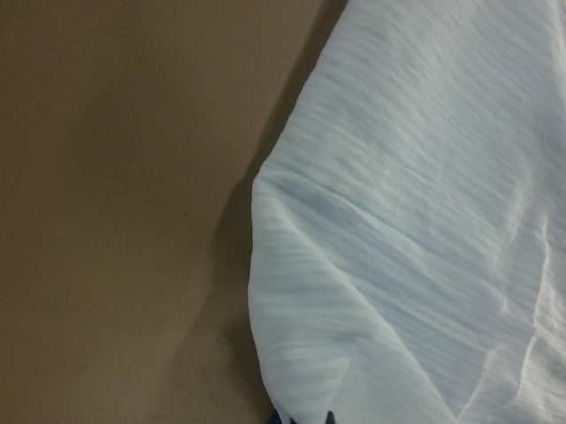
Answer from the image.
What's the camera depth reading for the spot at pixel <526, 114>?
Close to 20.2 cm.
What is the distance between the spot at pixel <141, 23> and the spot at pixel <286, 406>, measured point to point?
It comes to 14.9 cm.
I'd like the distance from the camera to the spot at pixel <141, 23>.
I'd estimate 15.3 cm.
